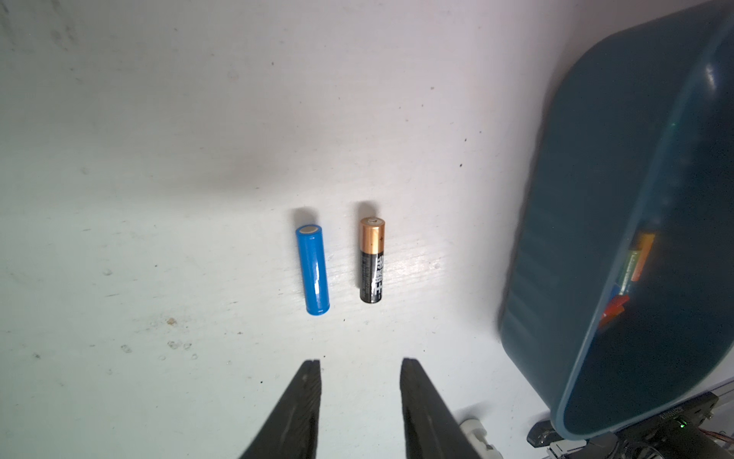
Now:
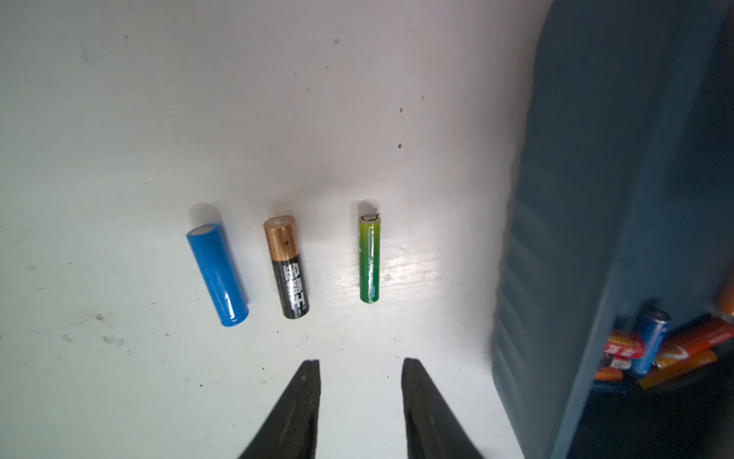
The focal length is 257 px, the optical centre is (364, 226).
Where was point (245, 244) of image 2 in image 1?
[333, 241]
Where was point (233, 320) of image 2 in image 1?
[320, 310]
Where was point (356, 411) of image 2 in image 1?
[394, 386]
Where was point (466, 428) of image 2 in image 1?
[473, 388]
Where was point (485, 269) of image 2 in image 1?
[502, 255]
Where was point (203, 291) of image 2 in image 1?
[285, 287]
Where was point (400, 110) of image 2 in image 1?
[465, 140]
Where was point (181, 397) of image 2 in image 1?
[237, 398]
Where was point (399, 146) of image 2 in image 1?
[460, 165]
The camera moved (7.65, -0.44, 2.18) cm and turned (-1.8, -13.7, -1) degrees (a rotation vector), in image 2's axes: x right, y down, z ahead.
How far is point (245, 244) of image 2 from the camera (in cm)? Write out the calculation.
Same point in image 1: (333, 241)
Lens distortion: small
Without the rotation = (333, 241) rotated by (1.8, 13.7, 1) degrees = (395, 233)
Shift in x = 395 - 245 = 150 px
Pixels from centre = 395 - 364 = 31 px
Depth = (focal length · move right - pixels from centre · move ahead) / shift = (257 · 7.65 - 31 · 2.18) / 150 = (1966.05 - 67.58) / 150 = 1898.47 / 150 = 12.7 cm
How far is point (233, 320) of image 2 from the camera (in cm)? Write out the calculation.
Same point in image 1: (320, 310)
Lens distortion: small
Without the rotation = (320, 310) rotated by (1.8, 13.7, 1) degrees = (381, 300)
Shift in x = 381 - 233 = 148 px
Pixels from centre = 381 - 364 = 17 px
Depth = (focal length · move right - pixels from centre · move ahead) / shift = (257 · 7.65 - 17 · 2.18) / 148 = (1966.05 - 37.06) / 148 = 1928.99 / 148 = 13.0 cm
